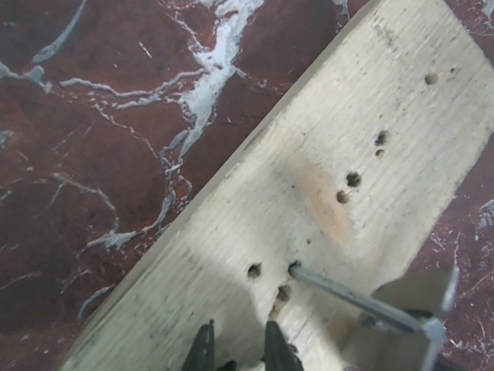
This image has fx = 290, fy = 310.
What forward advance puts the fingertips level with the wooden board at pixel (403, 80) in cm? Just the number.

6.3

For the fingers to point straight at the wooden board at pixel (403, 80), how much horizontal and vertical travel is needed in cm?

right: 6.9 and up: 6.3

